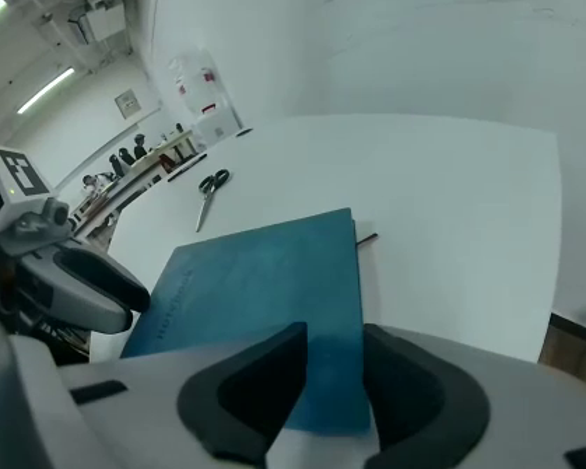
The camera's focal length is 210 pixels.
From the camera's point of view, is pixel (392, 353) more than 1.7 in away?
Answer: Yep
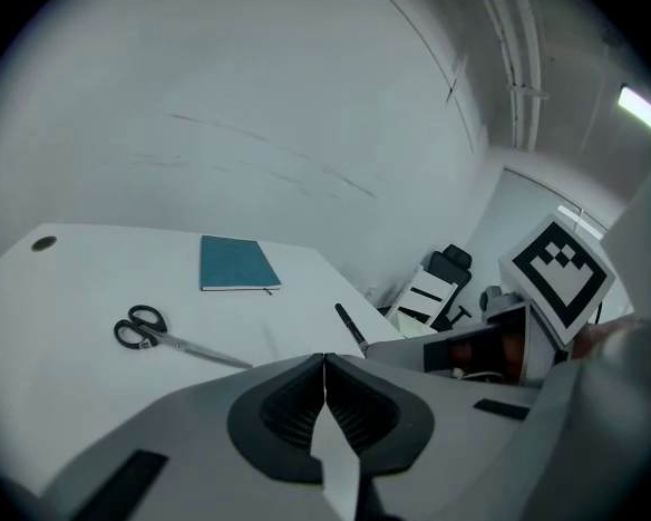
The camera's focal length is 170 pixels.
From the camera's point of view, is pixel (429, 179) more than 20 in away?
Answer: Yep
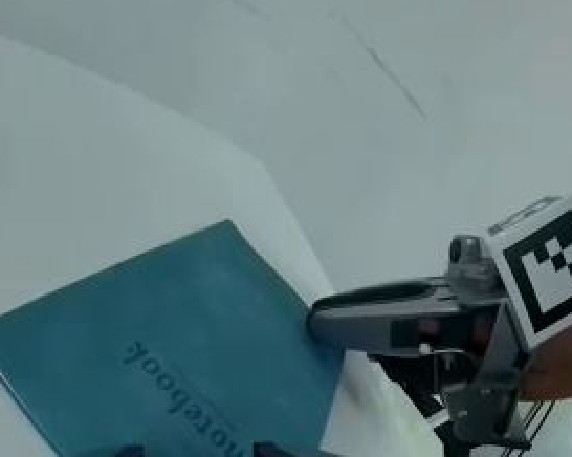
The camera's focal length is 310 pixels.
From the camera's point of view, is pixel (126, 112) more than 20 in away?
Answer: Nope
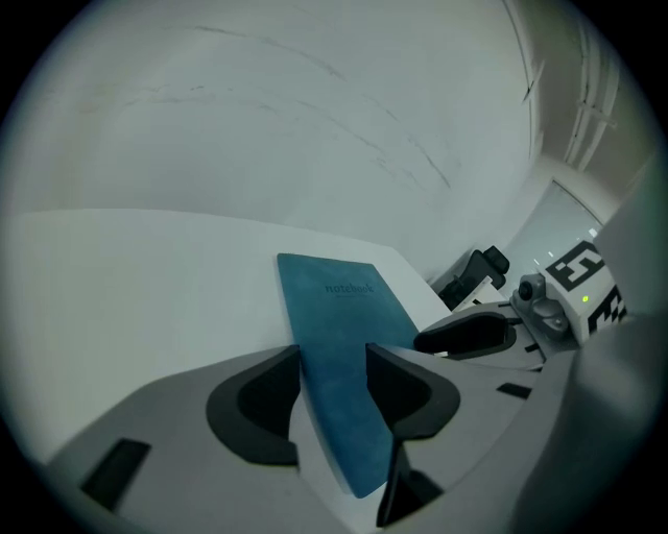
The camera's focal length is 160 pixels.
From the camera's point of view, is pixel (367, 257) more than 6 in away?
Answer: Yep
